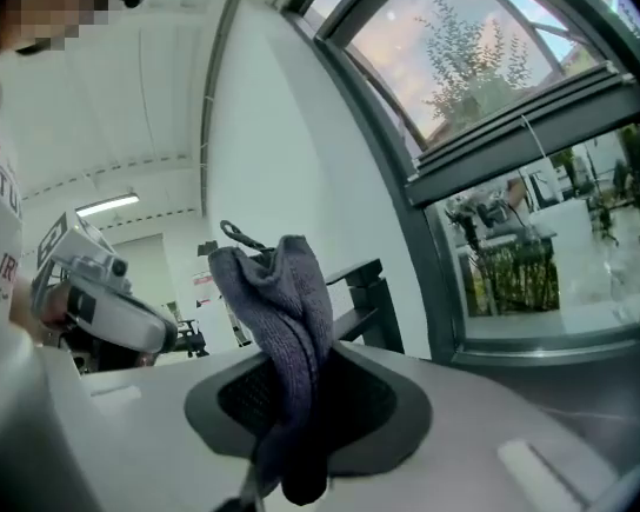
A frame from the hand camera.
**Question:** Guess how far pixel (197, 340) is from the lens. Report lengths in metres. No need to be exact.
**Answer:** 1.73m or so.

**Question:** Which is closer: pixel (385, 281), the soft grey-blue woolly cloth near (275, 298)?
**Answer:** The soft grey-blue woolly cloth near (275, 298) is in front.

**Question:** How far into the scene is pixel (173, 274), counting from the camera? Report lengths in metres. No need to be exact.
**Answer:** 3.20m, roughly.

